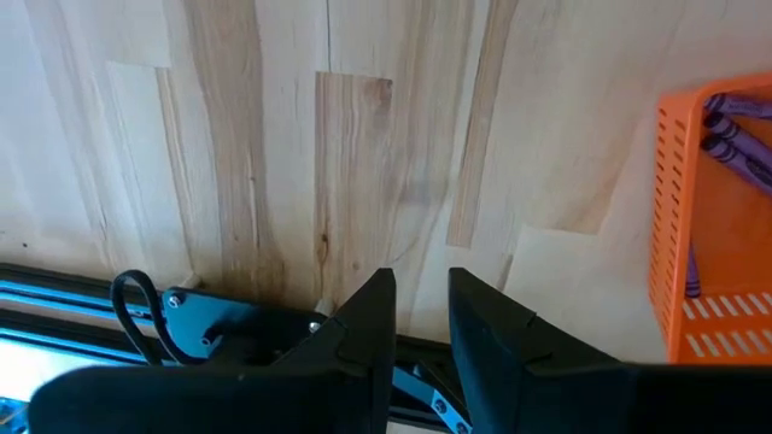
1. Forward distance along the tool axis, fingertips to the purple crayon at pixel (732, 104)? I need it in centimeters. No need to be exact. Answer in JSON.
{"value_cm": 10}
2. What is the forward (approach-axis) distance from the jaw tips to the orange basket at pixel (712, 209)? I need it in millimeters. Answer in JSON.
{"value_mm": 107}
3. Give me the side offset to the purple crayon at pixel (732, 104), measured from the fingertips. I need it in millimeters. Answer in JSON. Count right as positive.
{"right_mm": 155}
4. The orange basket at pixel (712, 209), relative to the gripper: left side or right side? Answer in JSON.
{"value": "right"}
